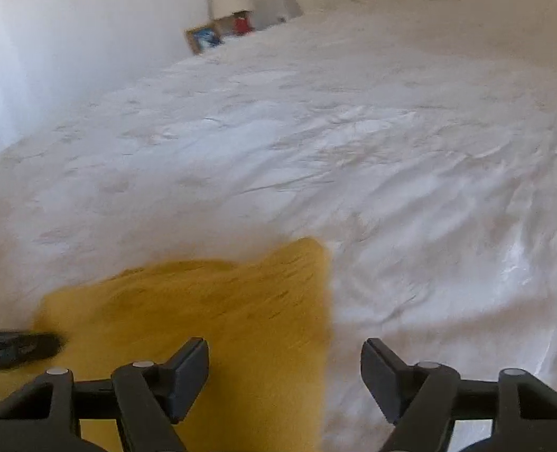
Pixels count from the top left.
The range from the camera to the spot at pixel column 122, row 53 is 1490 millimeters.
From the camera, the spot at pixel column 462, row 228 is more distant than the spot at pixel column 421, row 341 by 56 millimeters.
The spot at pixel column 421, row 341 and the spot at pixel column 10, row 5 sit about 1734 millimeters from each other.
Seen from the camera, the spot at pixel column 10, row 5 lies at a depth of 1083 millimeters.
